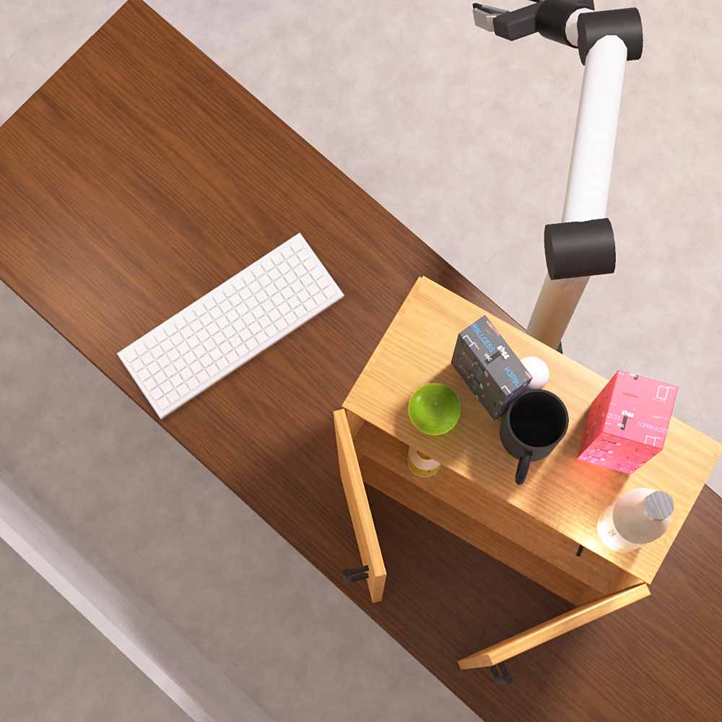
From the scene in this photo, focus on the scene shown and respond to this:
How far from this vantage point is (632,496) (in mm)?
1632

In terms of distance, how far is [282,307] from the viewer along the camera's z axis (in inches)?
95.68

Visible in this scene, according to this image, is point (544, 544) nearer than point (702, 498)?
Yes

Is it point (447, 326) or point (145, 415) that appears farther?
point (145, 415)

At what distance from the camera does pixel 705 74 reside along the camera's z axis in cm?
346.1

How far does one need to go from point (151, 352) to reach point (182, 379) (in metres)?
0.066

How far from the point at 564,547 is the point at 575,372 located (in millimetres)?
347

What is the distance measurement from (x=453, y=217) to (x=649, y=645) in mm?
1330

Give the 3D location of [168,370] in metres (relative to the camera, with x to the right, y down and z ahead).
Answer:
(-0.310, 0.015, 2.409)

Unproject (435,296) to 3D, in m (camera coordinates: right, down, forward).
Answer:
(0.092, -0.079, 1.840)

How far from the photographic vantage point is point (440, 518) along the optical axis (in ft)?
7.767

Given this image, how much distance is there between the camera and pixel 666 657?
2329 millimetres

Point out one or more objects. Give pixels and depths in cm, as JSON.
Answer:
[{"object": "bottle", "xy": [635, 519], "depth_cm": 160.9}, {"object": "keyboard", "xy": [230, 325], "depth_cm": 242.4}]

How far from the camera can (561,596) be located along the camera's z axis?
2.341m

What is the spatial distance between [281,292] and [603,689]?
0.809m

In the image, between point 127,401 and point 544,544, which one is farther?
point 127,401

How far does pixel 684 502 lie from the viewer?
178.6 cm

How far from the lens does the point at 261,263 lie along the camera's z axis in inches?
96.42
